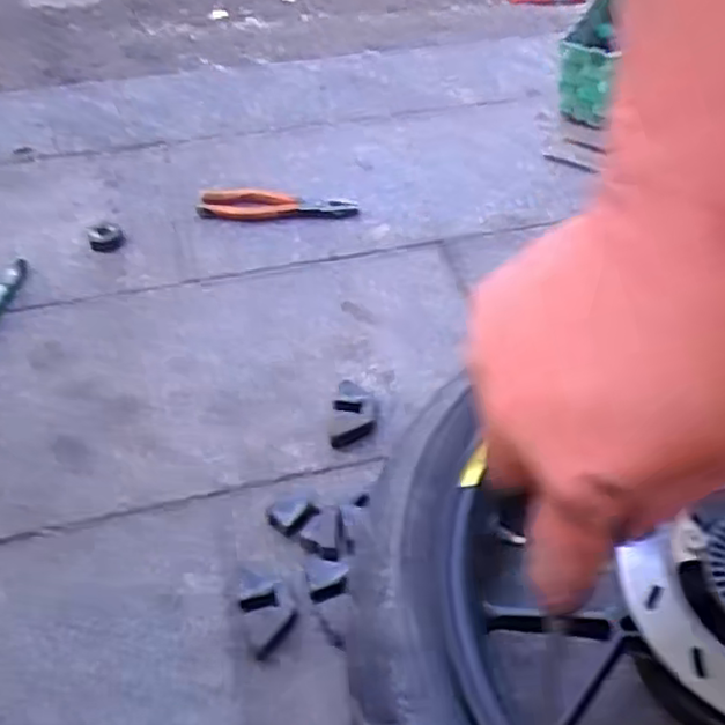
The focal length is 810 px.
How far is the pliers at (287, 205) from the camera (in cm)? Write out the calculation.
Edges: (198, 202), (359, 212)
Actual size parallel to the image plane ≈ 20.3 cm
Apparent size = sqrt((359 - 198)^2 + (212 - 202)^2) = 161 px
Depth = focal length * actual size / apparent size = 810 * 20.3 / 161 = 102.1 cm
